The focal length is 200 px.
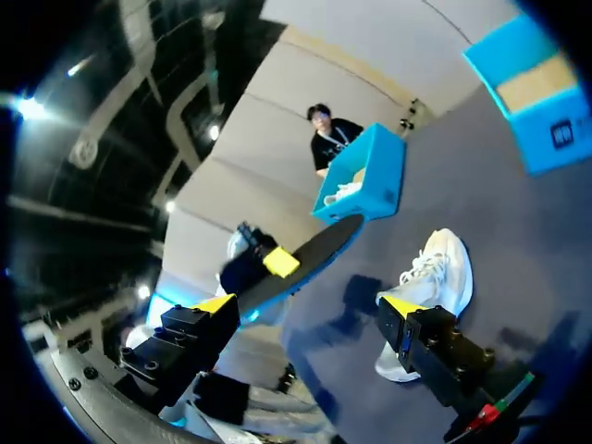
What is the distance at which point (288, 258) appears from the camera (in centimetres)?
20.4

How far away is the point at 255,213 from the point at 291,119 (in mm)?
1082

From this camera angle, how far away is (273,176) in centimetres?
200.9

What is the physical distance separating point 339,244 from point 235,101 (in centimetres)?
561.7

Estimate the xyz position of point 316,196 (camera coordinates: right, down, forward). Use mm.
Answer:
(90, -340, 2128)

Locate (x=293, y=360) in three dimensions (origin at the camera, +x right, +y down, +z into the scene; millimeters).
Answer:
(-64, 568, 693)

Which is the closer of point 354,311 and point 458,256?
point 458,256

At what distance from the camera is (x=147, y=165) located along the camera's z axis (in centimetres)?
341.8

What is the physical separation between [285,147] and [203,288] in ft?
5.663

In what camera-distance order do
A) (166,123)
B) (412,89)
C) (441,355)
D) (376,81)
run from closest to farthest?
(441,355)
(412,89)
(376,81)
(166,123)

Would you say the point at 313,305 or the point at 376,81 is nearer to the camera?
the point at 313,305

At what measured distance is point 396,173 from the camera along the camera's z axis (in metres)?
0.566

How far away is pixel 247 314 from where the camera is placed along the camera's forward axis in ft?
0.546

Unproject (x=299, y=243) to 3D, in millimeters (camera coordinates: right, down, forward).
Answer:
(-89, 155, 1858)

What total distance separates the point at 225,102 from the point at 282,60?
11.420 feet

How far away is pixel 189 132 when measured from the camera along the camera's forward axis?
4121 mm

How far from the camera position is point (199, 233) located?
5.155 ft

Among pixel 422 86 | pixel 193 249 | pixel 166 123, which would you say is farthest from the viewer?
pixel 166 123

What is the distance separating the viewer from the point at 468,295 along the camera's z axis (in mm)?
233

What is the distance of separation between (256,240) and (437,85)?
1.787 meters

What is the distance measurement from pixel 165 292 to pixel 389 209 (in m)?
2.194

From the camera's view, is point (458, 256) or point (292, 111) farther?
point (292, 111)

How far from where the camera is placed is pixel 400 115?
6.496 feet
